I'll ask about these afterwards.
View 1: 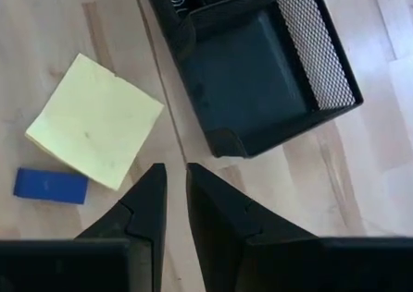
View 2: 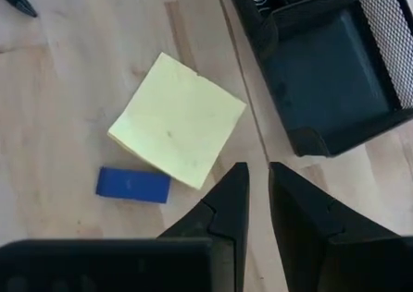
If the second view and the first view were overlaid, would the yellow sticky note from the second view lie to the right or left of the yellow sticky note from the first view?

Right

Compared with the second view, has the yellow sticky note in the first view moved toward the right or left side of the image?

Left

